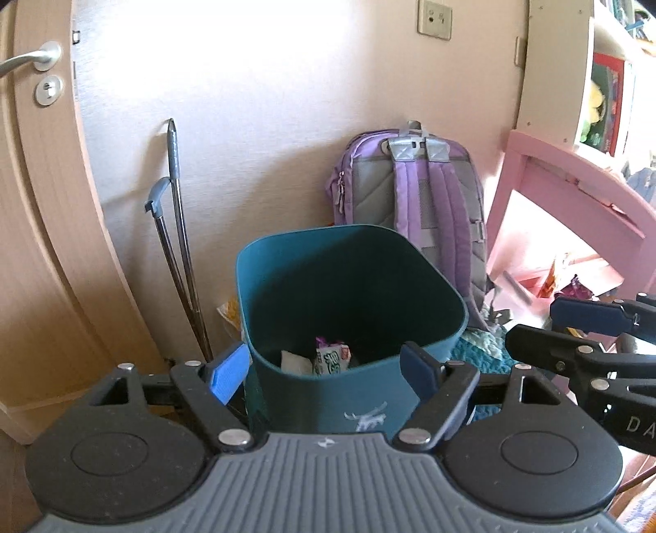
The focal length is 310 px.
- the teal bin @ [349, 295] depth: 0.485 metres
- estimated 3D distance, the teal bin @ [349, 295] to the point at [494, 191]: 0.578 metres
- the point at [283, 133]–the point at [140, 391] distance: 0.568 metres
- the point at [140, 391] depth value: 0.073 metres
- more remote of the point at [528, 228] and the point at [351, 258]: the point at [528, 228]
